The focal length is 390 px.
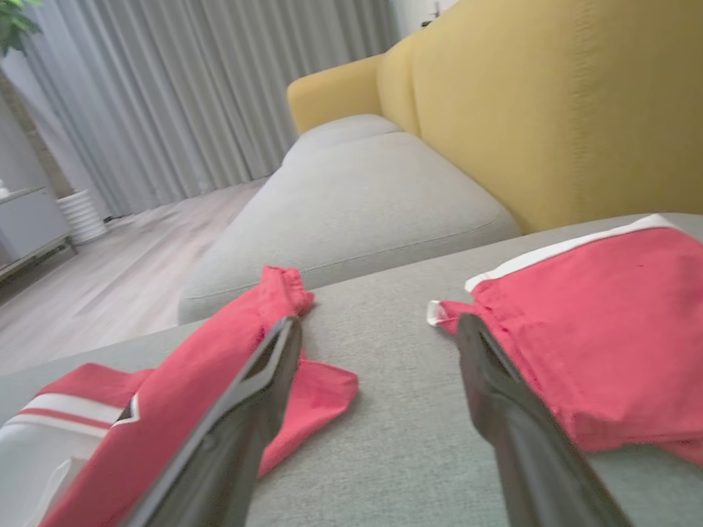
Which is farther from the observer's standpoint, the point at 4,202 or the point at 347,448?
the point at 4,202

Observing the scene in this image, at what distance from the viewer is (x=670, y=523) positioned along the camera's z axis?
13.1 centimetres

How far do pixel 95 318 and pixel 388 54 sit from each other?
1.808 metres

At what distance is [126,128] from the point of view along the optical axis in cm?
344.5

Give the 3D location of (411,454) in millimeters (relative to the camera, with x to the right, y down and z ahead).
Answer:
(30, 97, 185)

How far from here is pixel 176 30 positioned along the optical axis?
10.510 ft

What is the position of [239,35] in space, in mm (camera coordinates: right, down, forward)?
(-883, -1803, 3234)

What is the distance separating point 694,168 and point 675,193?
36 mm

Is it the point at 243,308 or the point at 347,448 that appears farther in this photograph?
the point at 243,308

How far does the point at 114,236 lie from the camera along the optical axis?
2.964 m

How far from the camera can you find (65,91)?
10.920ft

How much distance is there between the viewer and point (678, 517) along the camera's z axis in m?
0.131

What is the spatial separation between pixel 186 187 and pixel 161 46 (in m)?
1.116

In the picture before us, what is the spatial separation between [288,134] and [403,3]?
1.359 metres

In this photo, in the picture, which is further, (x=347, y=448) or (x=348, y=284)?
(x=348, y=284)

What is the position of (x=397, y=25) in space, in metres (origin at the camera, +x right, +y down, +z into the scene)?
(0.365, -1.839, 3.102)

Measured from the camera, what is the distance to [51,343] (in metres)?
1.450

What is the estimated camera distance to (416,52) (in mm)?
1353

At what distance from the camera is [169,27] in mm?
3199

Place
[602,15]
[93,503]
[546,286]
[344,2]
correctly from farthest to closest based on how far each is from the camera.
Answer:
[344,2], [602,15], [546,286], [93,503]

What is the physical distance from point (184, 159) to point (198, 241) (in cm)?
170.0

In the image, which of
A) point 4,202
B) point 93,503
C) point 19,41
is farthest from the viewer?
point 19,41

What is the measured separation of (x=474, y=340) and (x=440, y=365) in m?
0.153
